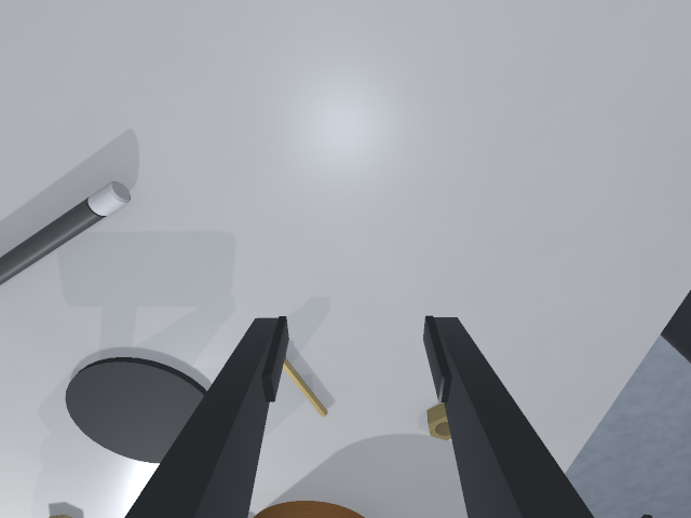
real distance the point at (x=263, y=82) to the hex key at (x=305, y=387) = 16.3cm
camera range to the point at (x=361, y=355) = 21.2cm
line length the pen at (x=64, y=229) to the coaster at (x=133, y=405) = 12.3cm
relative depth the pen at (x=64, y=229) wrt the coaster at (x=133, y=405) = -6.5cm
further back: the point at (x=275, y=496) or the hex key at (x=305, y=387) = the point at (x=275, y=496)
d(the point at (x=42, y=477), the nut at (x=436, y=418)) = 29.7cm
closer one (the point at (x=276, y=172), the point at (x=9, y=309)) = the point at (x=276, y=172)
